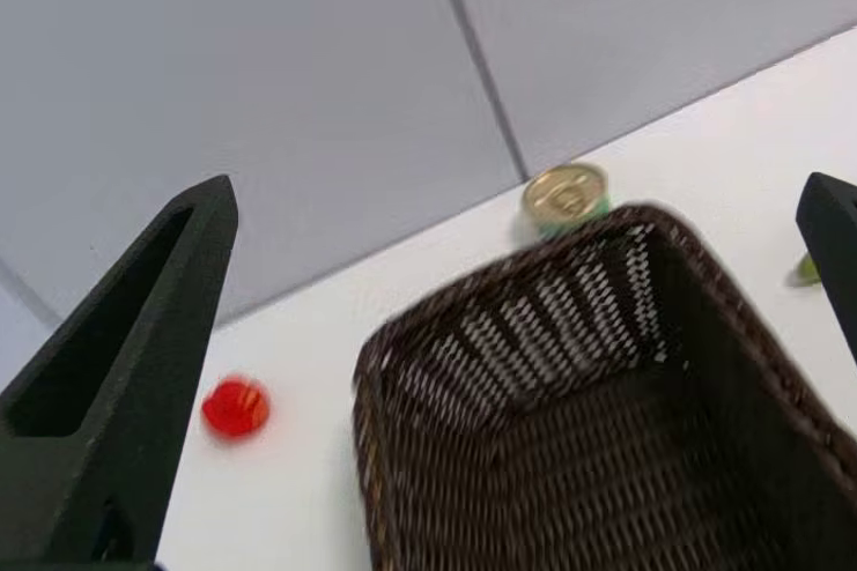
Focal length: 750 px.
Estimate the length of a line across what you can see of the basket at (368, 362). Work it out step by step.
Physical size ~ 22.0 cm
Edge pixels: (353, 423), (825, 407)
Size in pixels = sqrt((825 - 353)**2 + (423 - 407)**2) = 472 px
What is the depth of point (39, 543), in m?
0.06
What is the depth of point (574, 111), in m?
0.63
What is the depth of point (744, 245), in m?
0.51
